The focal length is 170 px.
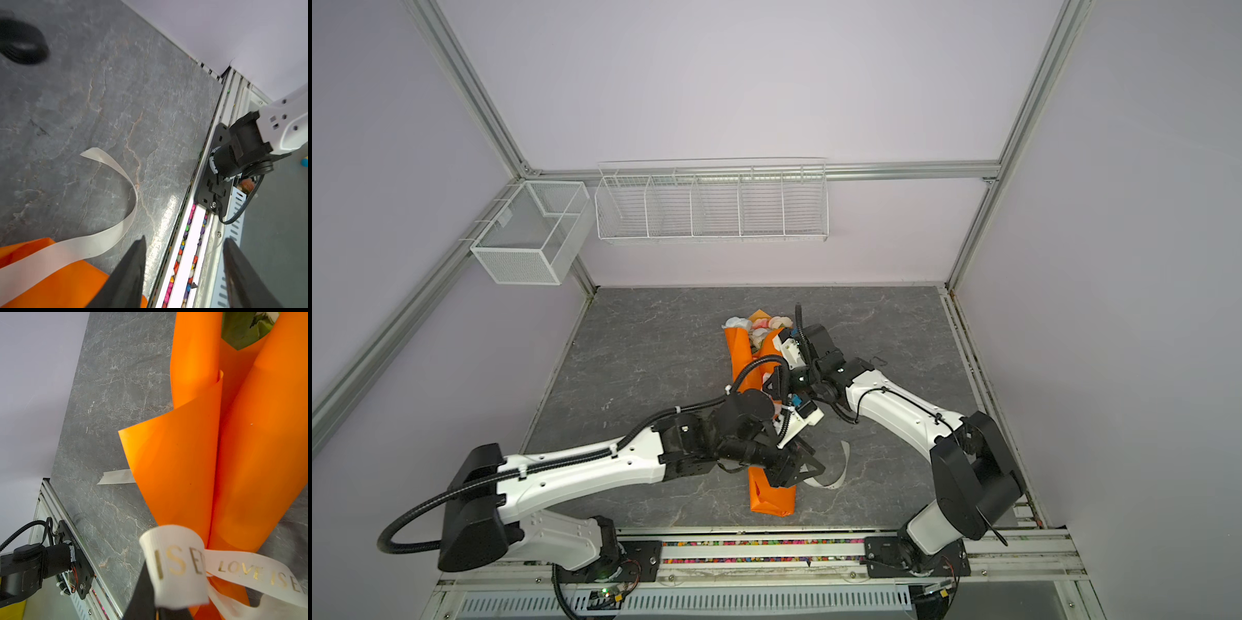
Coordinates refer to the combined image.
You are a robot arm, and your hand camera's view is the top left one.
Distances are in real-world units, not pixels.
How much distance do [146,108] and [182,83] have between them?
12.6 centimetres

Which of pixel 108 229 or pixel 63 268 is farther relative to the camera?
pixel 108 229

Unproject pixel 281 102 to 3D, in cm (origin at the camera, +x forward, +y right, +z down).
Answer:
(19.9, 16.3, -6.1)

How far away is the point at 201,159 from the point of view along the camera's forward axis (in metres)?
0.350

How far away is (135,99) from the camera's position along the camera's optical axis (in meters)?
0.351

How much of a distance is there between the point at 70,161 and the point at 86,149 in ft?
0.093

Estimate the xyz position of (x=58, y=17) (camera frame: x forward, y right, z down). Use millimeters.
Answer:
(360, -178, -244)

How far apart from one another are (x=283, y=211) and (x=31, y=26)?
616 mm

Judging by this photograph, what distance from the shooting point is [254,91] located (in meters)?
0.503

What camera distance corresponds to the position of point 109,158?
0.971 ft

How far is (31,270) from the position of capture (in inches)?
7.24

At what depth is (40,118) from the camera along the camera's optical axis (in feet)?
0.939

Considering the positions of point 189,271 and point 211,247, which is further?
point 211,247

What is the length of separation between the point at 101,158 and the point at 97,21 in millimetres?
287

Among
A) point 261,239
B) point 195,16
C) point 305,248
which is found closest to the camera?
point 261,239

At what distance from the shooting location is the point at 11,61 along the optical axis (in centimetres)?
30.3

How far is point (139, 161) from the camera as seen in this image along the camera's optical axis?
12.17 inches
